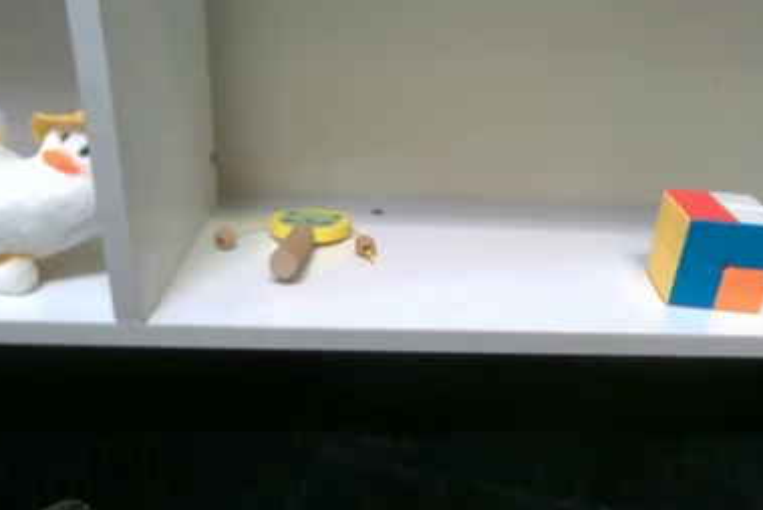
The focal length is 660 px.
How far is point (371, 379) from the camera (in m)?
0.433
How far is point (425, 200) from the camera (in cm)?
48.5
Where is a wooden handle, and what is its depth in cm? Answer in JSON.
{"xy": [290, 257], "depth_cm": 36.0}
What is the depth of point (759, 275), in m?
0.327
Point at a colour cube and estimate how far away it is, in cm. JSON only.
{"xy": [721, 236], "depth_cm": 31.6}
